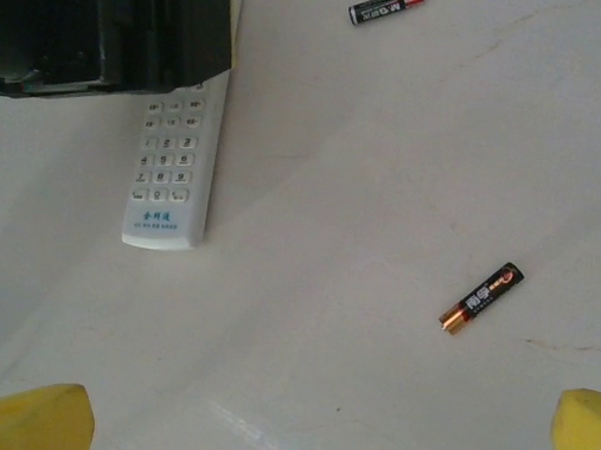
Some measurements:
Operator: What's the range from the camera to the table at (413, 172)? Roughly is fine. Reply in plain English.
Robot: The depth is 24 centimetres.
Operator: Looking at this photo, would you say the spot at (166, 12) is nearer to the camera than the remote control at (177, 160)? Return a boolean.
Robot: True
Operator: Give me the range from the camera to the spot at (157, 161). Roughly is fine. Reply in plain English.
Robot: Its depth is about 27 centimetres.
